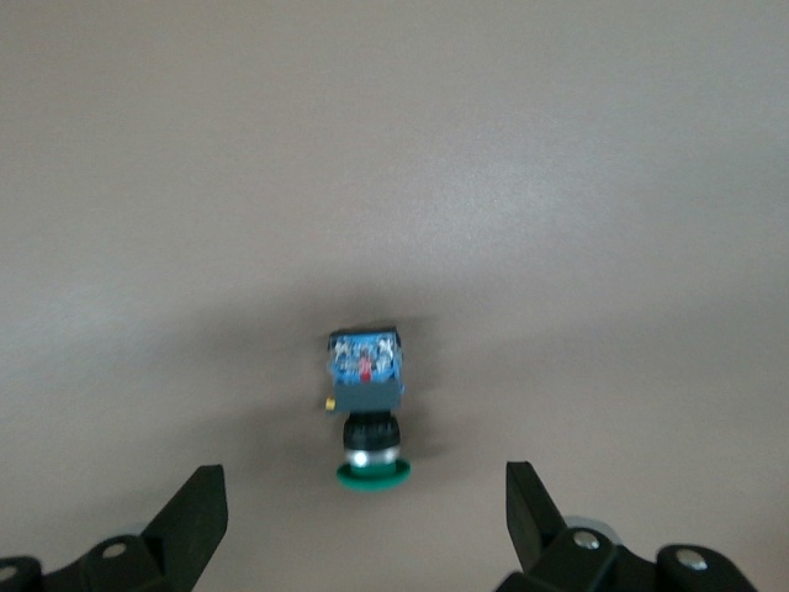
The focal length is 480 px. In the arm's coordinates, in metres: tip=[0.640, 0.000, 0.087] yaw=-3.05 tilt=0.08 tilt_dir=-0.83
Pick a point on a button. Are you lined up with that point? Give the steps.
Button: at (366, 408)
Spot straight below the gripper: (381, 412)
Gap right in the picture: about -0.008 m
Gap up in the picture: about 0.002 m
Picture right, in the arm's axes = (cos(yaw), sin(yaw)) = (cos(-3.05), sin(-3.05)) = (-0.996, -0.091)
Picture up, in the arm's axes = (-sin(yaw), cos(yaw)) = (0.091, -0.996)
Move = gap right * picture right + gap up * picture up = -0.008 * (-0.996, -0.091) + 0.002 * (0.091, -0.996) = (0.008, -0.001) m
Target = tip + move = (0.640, 0.000) + (0.008, -0.001) = (0.648, -0.001) m
Distance to move = sqrt(0.008^2 + (-0.001)^2) = 0.008 m
Lined up (within 0.02 m)? 0.008 < 0.02, so yes
